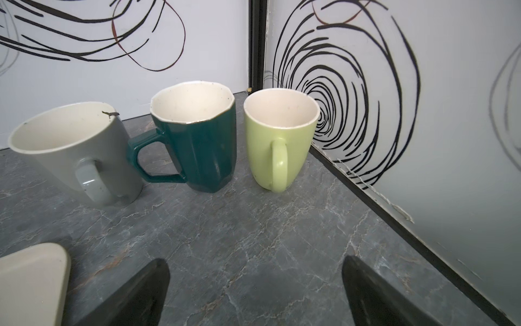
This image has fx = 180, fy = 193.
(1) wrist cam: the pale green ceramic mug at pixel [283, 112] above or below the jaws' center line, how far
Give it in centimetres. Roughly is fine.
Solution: 4 centimetres up
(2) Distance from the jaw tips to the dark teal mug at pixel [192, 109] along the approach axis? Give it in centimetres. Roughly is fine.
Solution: 16 centimetres
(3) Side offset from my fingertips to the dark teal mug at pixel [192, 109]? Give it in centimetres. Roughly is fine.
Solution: 8 centimetres to the left
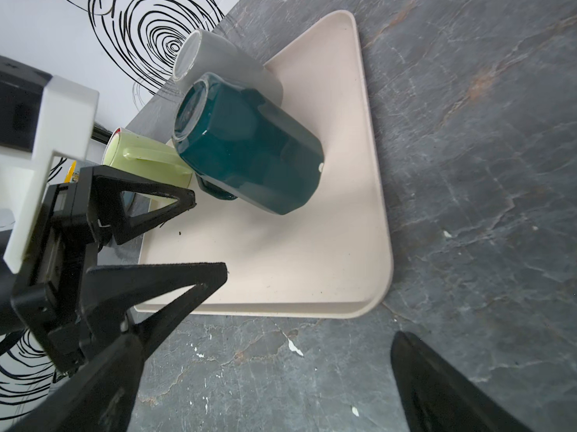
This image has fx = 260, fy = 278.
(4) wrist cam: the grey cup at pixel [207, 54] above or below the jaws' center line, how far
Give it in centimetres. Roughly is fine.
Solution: 9 centimetres up
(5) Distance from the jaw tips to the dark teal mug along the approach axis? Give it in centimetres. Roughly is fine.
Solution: 12 centimetres
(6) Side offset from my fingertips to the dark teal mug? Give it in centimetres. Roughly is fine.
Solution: 1 centimetre to the left
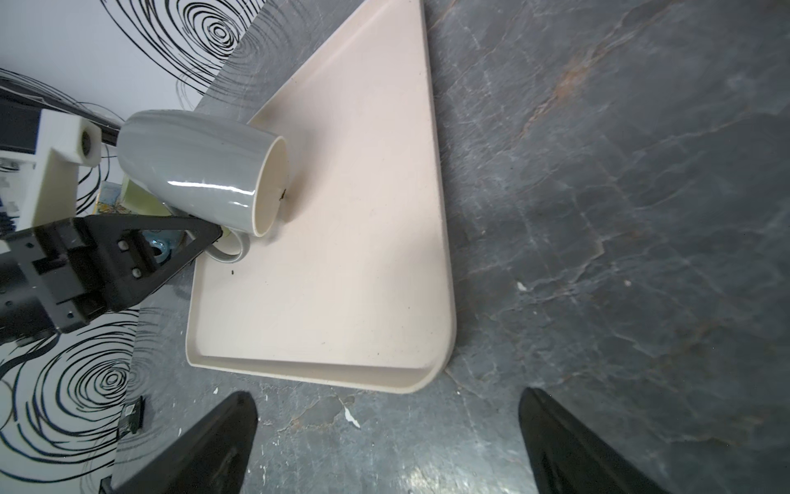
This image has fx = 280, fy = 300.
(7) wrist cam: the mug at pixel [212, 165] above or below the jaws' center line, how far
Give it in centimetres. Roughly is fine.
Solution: 5 centimetres up
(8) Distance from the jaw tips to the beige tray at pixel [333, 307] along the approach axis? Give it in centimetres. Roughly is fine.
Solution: 10 centimetres
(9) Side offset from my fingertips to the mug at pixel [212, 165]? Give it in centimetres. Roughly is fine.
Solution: 13 centimetres to the left
